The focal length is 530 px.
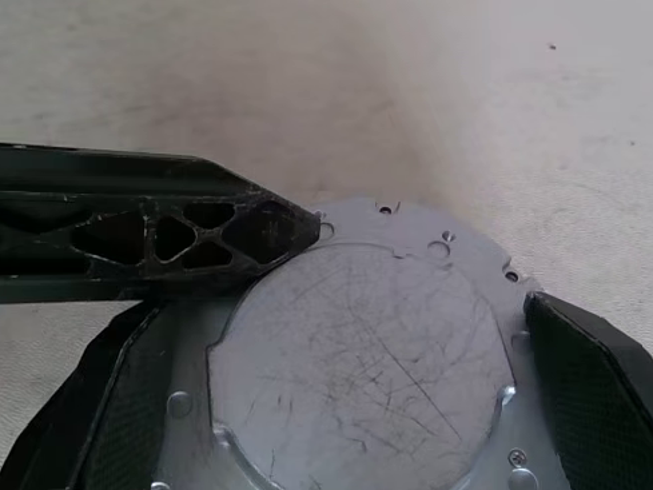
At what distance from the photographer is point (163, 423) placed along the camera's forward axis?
87 millimetres

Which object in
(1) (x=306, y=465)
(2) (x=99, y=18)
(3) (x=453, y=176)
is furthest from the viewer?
(2) (x=99, y=18)

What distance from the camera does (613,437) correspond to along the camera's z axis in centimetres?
7.3

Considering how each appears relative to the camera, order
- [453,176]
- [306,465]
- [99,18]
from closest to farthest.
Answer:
[306,465] → [453,176] → [99,18]

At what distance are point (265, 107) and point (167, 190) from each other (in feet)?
0.386

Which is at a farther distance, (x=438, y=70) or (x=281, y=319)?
(x=438, y=70)

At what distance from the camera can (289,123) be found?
0.191 metres

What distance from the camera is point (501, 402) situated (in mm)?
91

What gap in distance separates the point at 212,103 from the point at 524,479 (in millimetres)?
161

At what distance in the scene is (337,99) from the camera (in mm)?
198

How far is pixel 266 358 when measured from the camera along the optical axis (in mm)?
91

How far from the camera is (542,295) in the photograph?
10.1cm

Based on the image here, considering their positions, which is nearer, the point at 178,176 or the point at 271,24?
the point at 178,176

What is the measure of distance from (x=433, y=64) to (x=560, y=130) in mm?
55

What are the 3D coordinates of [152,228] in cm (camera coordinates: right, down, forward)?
(-2.9, -0.3, 8.6)

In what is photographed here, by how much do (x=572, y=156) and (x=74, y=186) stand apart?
6.45 inches

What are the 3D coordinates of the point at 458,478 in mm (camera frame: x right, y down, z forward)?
(20, 36, 82)

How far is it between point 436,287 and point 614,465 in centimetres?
4.0

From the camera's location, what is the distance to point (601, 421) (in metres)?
0.076

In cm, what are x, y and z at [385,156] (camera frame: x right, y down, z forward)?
(2.0, -3.1, 18.2)

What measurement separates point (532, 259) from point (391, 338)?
3.30 inches

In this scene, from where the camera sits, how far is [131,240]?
0.086 metres

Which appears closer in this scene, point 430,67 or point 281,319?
point 281,319
